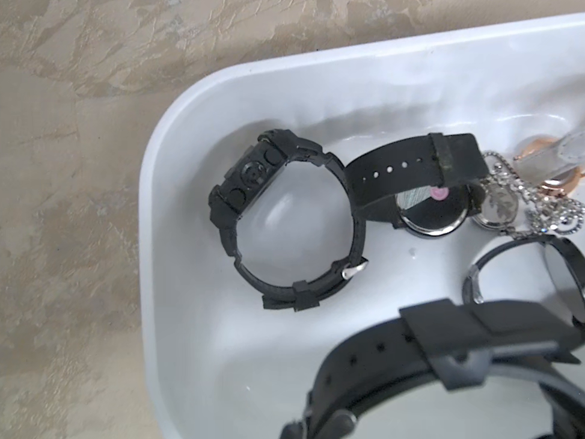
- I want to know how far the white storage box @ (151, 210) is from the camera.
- About 0.170 m
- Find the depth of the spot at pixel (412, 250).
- About 0.214 m
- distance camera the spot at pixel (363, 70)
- About 0.178 m
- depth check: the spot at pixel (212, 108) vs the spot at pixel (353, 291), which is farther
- The spot at pixel (353, 291)
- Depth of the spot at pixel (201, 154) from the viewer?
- About 0.197 m
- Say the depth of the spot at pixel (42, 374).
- About 0.228 m
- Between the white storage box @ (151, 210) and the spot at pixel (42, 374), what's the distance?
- About 0.127 m
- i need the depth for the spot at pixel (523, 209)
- About 0.200 m
